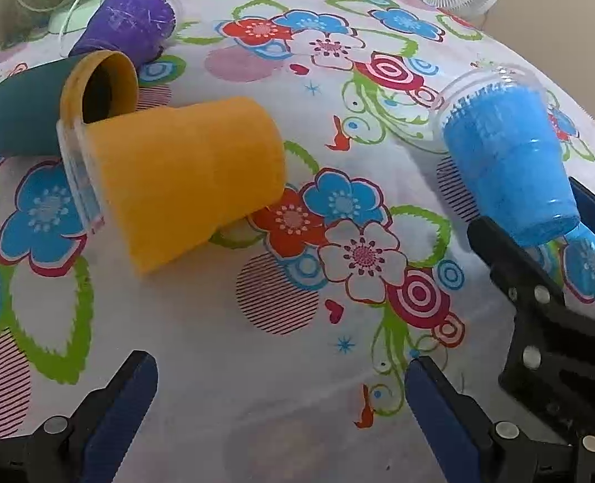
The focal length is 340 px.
[INFO] pixel 363,1 distance from viewpoint: 33.1 cm.
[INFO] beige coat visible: NO.
[INFO] depth to the purple cup seen at 131,21: 18.6 cm.
[INFO] dark green cup in frame: YES.
[INFO] can see the orange cup: YES.
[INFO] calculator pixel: Calculator not found.
